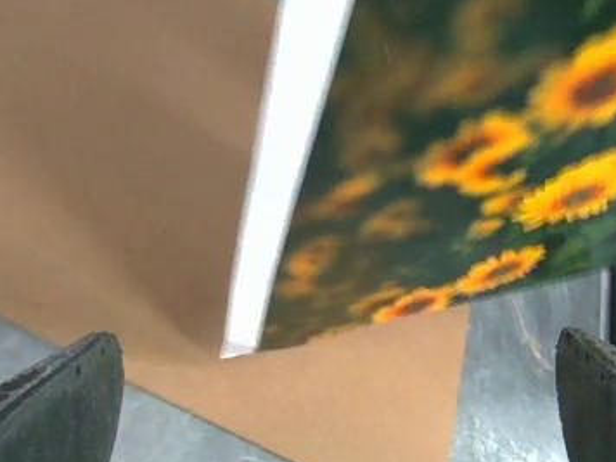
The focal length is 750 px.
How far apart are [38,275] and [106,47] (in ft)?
0.487

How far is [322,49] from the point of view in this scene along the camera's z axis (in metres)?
0.184

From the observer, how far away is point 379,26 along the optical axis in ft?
0.599

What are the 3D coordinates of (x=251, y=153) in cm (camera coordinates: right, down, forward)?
(-3.4, -4.8, 47.1)

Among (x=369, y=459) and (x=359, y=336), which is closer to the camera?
(x=369, y=459)

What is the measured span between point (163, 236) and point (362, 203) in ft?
0.573

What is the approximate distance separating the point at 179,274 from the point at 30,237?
0.258 ft

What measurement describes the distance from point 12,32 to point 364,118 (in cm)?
26.7

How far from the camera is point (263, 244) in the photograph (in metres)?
0.272

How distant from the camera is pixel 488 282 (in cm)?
38.5

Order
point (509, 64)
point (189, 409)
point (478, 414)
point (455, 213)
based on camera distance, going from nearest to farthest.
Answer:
point (509, 64) → point (455, 213) → point (189, 409) → point (478, 414)

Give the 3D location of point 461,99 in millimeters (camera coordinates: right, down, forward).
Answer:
(47, -40, 228)

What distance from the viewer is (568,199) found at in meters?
0.329

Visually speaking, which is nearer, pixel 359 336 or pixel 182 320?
pixel 182 320

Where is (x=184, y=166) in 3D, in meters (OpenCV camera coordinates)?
(-0.071, -0.037, 0.437)

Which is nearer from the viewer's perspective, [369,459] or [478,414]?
[369,459]

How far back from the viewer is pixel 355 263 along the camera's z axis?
0.316m

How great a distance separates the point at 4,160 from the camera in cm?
37.6

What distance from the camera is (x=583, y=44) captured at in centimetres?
22.2

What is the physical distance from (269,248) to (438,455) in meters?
0.254

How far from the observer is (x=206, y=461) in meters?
0.377

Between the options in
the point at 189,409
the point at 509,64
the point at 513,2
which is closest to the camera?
the point at 513,2

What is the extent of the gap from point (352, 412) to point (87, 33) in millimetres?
268
